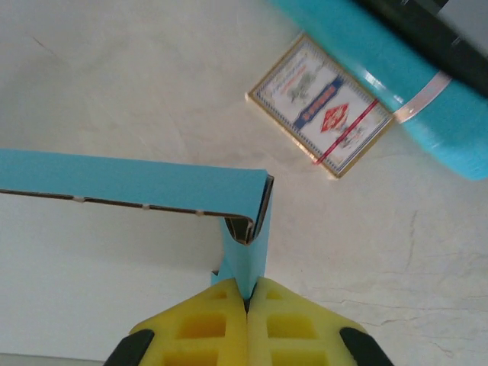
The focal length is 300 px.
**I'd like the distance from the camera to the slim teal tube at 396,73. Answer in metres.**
Roughly 0.188 metres.

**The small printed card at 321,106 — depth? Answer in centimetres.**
Roughly 20.7 centimetres.

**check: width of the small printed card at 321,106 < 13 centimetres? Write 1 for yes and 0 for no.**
1

